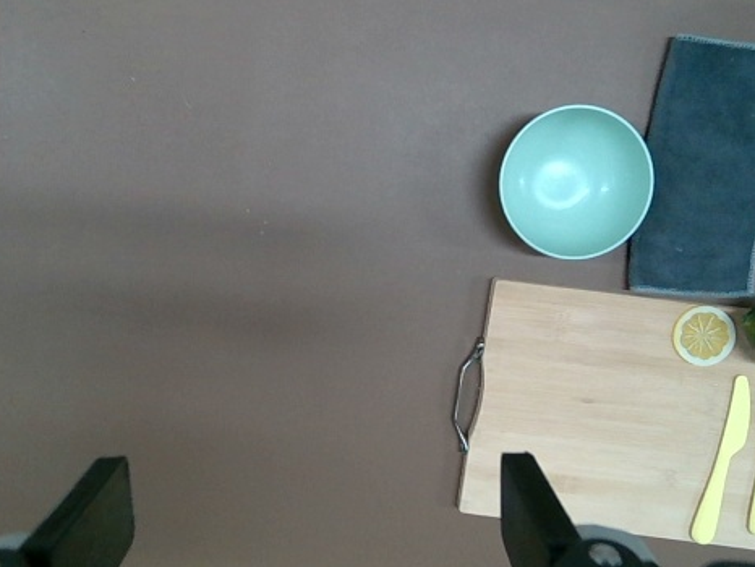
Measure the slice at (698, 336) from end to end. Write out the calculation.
Real span ≈ 5.9 cm
Edge pixels: (673, 336), (734, 336)
Apparent span = 734 - 673 = 61 px
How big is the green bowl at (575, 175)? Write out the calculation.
Real span ≈ 13.5 cm
Edge pixels: (576, 104), (576, 258)
Apparent span = 258 - 104 = 154 px
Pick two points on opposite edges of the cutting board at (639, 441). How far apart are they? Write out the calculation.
Real span ≈ 23.5 cm
Edge pixels: (627, 530), (660, 298)
Apparent span = √((660 - 627)² + (530 - 298)²) = 234 px
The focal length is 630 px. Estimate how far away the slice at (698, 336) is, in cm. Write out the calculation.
Distance = focal length × real span / apparent span = 630 × 5.9 / 61 = 60.9 cm
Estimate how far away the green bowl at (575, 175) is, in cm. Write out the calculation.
Distance = focal length × real span / apparent span = 630 × 13.5 / 154 = 55.2 cm
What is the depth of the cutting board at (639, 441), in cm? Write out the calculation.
Distance = focal length × real span / apparent span = 630 × 23.5 / 234 = 63.3 cm
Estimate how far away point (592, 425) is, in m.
0.61
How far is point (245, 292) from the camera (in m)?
0.61
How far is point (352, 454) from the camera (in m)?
0.62
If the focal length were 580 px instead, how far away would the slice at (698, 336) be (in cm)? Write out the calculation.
Distance = focal length × real span / apparent span = 580 × 5.9 / 61 = 56.1 cm
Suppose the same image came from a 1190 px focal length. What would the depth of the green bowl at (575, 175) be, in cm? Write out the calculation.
Distance = focal length × real span / apparent span = 1190 × 13.5 / 154 = 104.3 cm
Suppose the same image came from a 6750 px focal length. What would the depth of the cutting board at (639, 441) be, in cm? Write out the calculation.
Distance = focal length × real span / apparent span = 6750 × 23.5 / 234 = 677.9 cm
